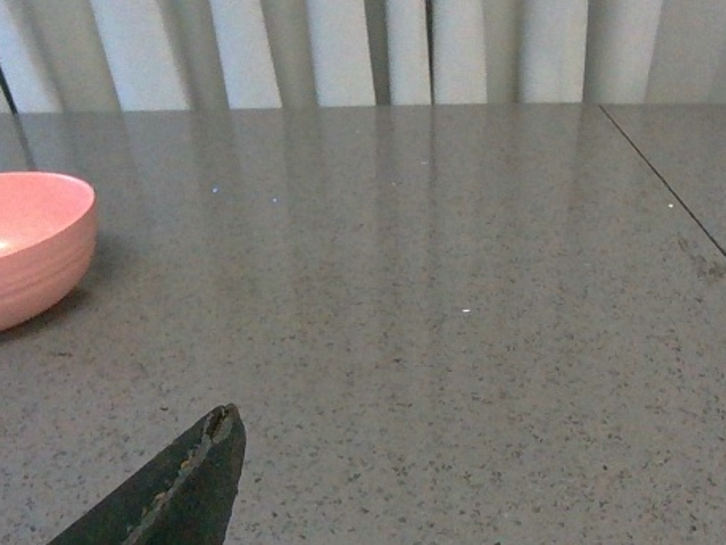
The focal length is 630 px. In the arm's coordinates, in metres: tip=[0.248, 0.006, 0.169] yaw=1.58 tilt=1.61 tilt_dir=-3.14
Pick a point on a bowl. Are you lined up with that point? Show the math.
Bowl: at (3, 221)
Going straight down, the gripper lands: below the picture
Gap right in the picture ~ -0.274 m
Gap up in the picture ~ 0.283 m
Picture right, in the arm's axes = (cos(yaw), sin(yaw)) = (cos(1.58), sin(1.58)) = (-0.009, 1.000)
Picture up, in the arm's axes = (-sin(yaw), cos(yaw)) = (-1.000, -0.009)
Move = gap right * picture right + gap up * picture up = -0.274 * (-0.009, 1.000) + 0.283 * (-1.000, -0.009) = (-0.281, -0.277) m
New position = tip + move = (0.248, 0.006) + (-0.281, -0.277) = (-0.033, -0.271) m
Length of the move = sqrt((-0.281)**2 + (-0.277)**2) = 0.395 m
Lined up (within 0.02 m)? 0.395 >= 0.02, so no
